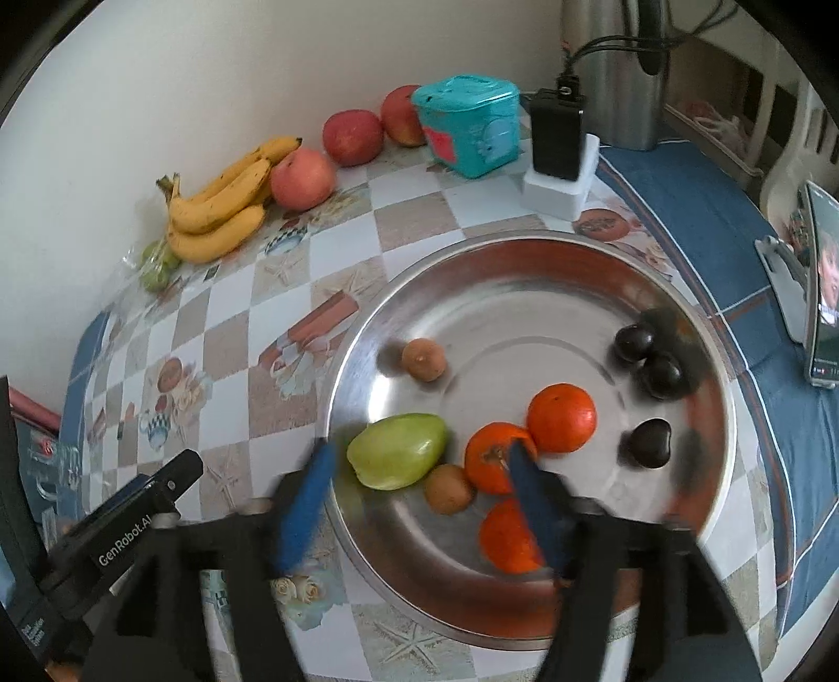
Looking at the picture, what's the actual width of the green fruit located at column 397, row 448? Roughly is fine.

4 cm

How long is the green fruit located at column 397, row 448 physically? Roughly is fine.

5 cm

From where the camera stands, is the green fruit located at column 397, row 448 or the teal box closer?

the green fruit

